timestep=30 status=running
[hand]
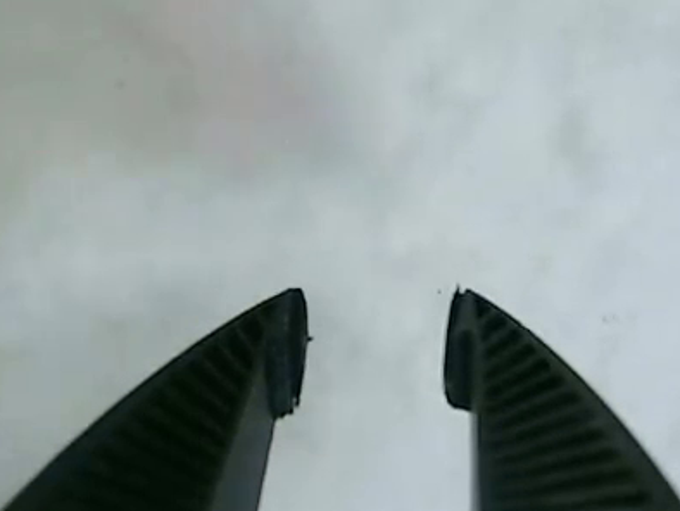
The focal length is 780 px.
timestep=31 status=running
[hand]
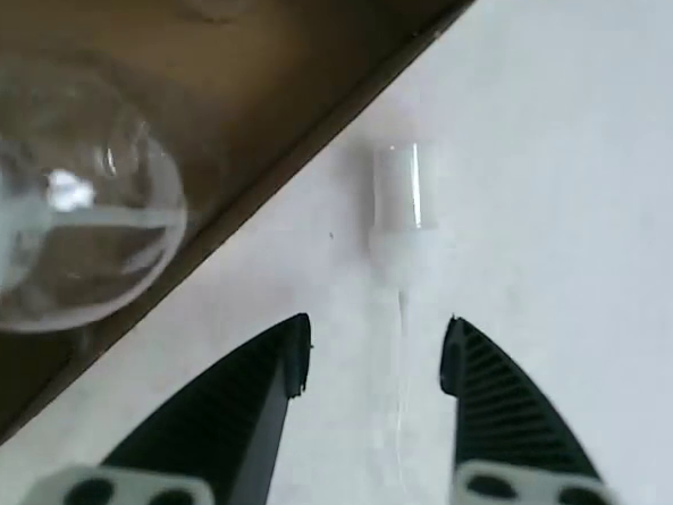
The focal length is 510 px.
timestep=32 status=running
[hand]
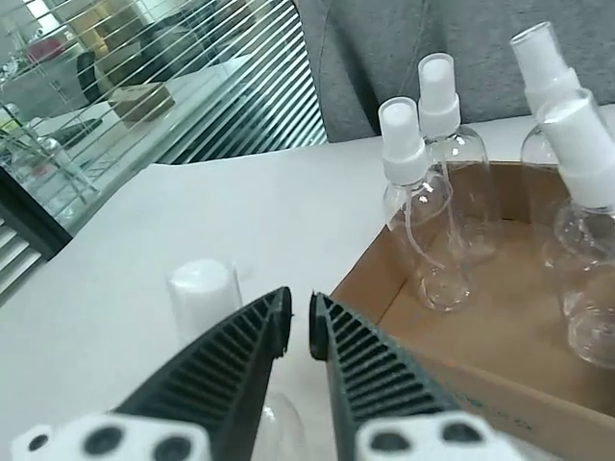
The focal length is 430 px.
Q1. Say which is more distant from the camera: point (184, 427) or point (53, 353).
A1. Point (53, 353).

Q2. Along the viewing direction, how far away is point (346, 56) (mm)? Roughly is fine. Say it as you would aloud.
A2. Five hundred twelve millimetres.

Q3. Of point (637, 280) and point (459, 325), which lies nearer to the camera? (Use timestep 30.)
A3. Point (459, 325).

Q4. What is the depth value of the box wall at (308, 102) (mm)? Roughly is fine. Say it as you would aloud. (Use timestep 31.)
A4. One hundred fifty-eight millimetres.

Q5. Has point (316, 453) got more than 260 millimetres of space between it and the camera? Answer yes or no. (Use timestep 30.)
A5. No.

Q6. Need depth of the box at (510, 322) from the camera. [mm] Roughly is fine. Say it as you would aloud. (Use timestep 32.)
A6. Three hundred three millimetres.

